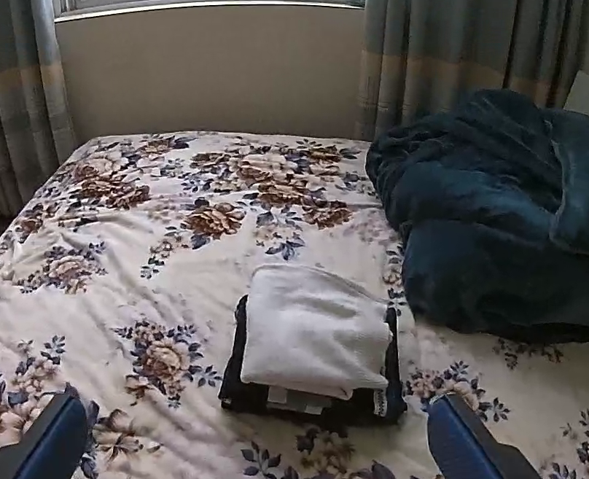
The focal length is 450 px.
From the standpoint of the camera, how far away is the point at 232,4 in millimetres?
1596

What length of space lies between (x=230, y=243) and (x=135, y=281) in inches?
10.95

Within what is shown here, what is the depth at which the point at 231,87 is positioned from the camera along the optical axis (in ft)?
5.95

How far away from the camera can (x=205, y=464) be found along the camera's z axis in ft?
2.29

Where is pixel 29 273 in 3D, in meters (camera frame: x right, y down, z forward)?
(-0.717, 0.086, 1.063)

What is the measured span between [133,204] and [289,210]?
0.49 meters

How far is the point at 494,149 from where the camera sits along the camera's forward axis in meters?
1.08

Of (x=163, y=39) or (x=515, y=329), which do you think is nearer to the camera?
(x=515, y=329)

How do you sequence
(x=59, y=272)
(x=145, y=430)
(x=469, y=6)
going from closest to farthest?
(x=145, y=430) → (x=59, y=272) → (x=469, y=6)

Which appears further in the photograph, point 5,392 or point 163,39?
point 163,39

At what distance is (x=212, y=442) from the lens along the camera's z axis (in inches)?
28.96

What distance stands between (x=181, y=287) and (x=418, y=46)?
126.2 centimetres

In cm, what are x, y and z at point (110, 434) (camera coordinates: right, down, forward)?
(-33.4, 35.9, 71.7)

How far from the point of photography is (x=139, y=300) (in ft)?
3.31

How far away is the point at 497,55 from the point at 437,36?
0.27 m

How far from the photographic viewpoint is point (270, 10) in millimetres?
1602

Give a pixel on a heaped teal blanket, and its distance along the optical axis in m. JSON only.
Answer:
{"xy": [544, 220], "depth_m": 0.900}

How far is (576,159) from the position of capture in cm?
96.1
